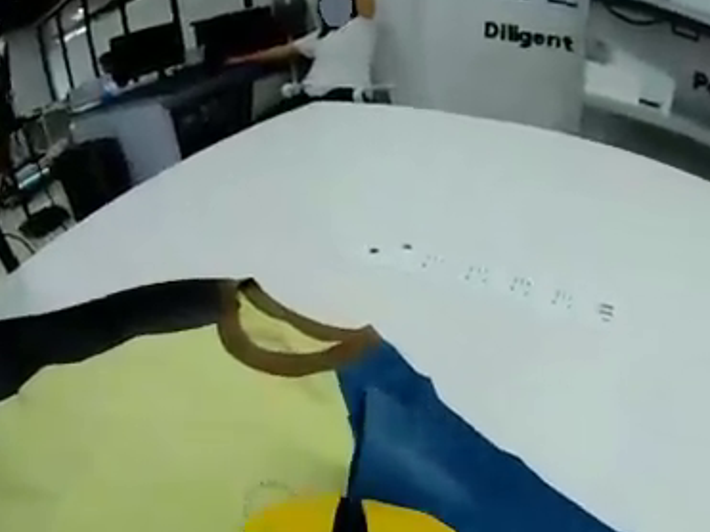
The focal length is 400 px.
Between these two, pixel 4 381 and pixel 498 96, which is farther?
pixel 498 96

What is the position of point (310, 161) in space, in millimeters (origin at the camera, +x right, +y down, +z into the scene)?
(-68, -166, 624)

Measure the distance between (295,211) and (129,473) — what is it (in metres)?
0.349

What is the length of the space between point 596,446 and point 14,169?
16.501ft

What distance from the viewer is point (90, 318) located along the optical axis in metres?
0.315

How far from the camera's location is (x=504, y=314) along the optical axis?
0.314 m

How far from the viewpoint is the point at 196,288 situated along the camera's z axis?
1.128ft

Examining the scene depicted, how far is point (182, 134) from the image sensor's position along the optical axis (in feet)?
6.286

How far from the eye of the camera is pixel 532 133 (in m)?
0.748

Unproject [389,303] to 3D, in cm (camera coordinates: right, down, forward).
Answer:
(2.9, 3.1, 33.4)

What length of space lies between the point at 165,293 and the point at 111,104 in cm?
232.5

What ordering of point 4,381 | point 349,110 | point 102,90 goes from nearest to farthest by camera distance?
point 4,381 < point 349,110 < point 102,90

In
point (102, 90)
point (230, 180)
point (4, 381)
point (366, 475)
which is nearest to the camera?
point (366, 475)

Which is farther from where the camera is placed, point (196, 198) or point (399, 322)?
point (196, 198)

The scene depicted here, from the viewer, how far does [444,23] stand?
2.132 meters

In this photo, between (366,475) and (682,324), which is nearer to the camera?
(366,475)

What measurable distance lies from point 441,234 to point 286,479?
296 millimetres

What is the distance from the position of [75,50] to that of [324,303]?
6.326m

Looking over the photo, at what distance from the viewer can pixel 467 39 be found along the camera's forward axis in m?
2.126

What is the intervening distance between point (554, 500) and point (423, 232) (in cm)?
29.9

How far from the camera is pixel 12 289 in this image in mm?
405

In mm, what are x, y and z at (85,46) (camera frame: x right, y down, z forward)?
(-3613, -3158, 4034)

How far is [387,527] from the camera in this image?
0.273ft
